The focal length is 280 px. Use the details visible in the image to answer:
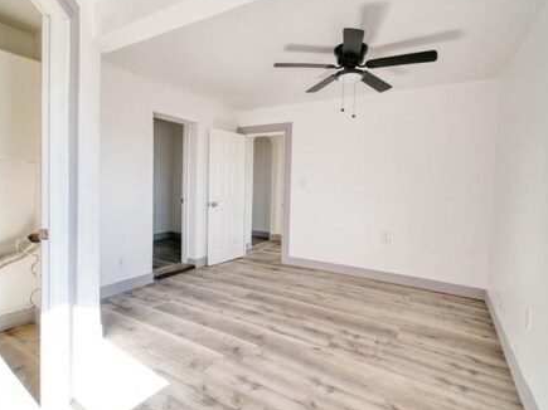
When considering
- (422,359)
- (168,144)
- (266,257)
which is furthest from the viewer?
(168,144)

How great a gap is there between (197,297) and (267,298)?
0.75m

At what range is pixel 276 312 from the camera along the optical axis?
2.72 metres

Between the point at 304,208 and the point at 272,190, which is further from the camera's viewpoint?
the point at 272,190

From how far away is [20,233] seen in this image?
2315mm

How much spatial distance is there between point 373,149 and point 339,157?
0.46 metres

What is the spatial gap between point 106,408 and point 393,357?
6.05 ft

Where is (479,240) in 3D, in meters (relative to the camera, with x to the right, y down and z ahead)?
(2.29, 0.39, 3.12)

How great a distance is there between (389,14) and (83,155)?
214 centimetres

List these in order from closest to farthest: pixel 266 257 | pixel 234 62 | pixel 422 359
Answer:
pixel 422 359
pixel 234 62
pixel 266 257

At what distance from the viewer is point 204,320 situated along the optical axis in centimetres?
253

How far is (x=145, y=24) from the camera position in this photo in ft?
5.52

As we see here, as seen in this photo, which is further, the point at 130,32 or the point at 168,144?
the point at 168,144

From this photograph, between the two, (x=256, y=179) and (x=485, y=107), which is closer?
(x=485, y=107)

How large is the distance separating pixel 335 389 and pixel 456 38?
2659 millimetres

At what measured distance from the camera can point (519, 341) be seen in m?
1.81

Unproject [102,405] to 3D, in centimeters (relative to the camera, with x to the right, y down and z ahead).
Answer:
(-94, 110, 160)

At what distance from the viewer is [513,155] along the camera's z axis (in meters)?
2.19

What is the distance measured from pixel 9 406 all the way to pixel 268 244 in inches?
166

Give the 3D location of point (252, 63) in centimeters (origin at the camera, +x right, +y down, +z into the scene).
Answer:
(-21, -141, 267)

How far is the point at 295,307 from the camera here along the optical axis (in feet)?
9.30

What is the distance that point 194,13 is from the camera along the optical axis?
1533 mm

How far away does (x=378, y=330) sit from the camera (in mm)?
2439
